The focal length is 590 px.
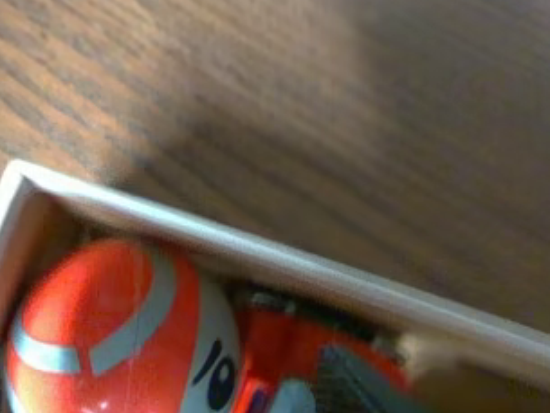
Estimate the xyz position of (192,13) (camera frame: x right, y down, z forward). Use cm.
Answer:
(-3.2, -7.5, 22.2)

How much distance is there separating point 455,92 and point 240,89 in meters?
0.082

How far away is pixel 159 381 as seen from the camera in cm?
12.2

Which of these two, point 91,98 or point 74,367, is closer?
point 74,367

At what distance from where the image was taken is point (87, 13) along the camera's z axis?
0.213 m

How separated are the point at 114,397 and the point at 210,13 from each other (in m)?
0.156

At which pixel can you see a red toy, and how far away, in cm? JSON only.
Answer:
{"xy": [114, 356], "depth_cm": 11.8}

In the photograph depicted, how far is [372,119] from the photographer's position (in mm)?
231

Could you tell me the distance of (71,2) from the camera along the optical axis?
0.696 feet

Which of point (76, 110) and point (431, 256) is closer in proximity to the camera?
point (76, 110)

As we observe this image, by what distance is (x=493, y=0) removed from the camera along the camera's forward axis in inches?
9.78

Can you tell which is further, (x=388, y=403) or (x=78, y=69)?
(x=78, y=69)

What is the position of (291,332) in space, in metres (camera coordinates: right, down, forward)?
(0.004, 0.034, 0.164)

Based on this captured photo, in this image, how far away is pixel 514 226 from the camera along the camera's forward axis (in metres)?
0.238

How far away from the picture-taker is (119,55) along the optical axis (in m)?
0.214

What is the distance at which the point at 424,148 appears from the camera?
9.22 inches

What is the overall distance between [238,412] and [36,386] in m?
0.055

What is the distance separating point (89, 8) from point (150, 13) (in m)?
0.024
